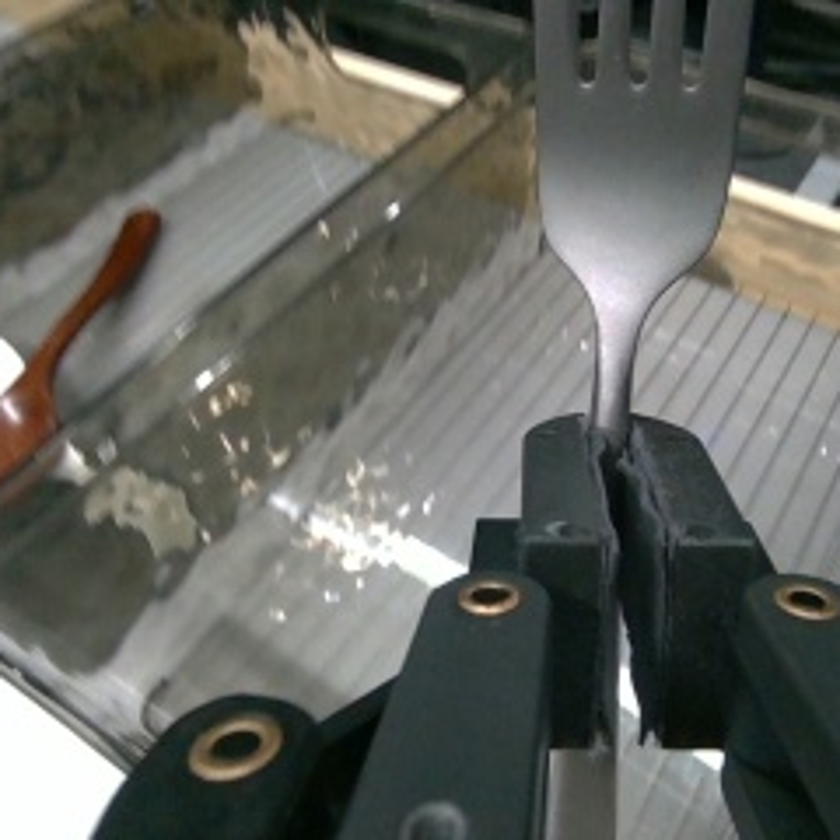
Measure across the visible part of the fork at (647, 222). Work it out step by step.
Physical size ≈ 2.1 cm
Edges: (544, 222), (719, 222)
Apparent size = 719 - 544 = 175 px
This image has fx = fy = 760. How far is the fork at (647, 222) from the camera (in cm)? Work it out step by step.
Depth = focal length × physical size / apparent size = 760 × 2.1 / 175 = 9.1 cm
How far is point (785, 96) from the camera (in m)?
0.25
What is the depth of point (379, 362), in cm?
25.1
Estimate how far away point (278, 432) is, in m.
0.23
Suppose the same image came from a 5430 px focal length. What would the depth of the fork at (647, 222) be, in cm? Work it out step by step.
Depth = focal length × physical size / apparent size = 5430 × 2.1 / 175 = 65.2 cm
